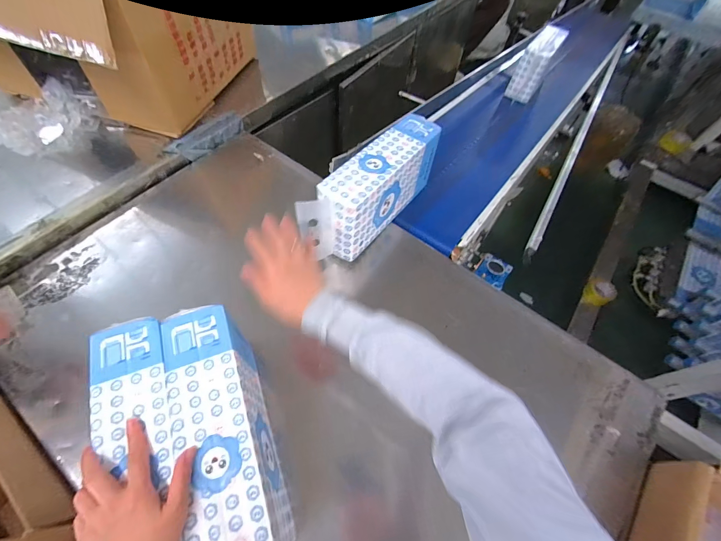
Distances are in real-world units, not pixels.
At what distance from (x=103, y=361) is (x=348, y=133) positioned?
3.662 ft

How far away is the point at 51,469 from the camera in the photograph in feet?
1.65

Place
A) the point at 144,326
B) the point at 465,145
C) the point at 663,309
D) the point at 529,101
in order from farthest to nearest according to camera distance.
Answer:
the point at 663,309 > the point at 529,101 > the point at 465,145 > the point at 144,326

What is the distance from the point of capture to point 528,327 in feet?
2.12

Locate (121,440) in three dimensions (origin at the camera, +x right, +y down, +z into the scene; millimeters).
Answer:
(-282, 200, 390)

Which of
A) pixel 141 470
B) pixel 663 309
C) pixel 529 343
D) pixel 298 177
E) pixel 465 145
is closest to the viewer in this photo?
pixel 141 470

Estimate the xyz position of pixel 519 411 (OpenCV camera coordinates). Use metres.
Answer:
(0.152, 0.135, 0.315)

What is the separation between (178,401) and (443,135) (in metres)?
0.99

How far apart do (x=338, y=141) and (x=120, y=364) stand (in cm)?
109.3

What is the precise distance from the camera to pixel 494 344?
0.65 meters

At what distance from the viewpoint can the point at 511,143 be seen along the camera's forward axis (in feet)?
3.35

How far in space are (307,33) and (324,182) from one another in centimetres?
99.4

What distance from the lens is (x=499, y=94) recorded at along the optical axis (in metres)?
1.21

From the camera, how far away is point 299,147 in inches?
48.60

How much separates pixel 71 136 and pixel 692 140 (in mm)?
2714

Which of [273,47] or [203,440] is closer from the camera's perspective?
[203,440]

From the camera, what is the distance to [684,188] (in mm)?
1859

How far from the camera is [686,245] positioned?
157.8 centimetres

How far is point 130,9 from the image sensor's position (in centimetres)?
62.8

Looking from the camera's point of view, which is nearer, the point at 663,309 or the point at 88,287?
the point at 88,287

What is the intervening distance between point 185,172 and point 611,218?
1.90 metres

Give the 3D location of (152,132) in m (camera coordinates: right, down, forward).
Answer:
(-0.539, -0.358, 0.857)

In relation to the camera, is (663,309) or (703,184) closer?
(663,309)
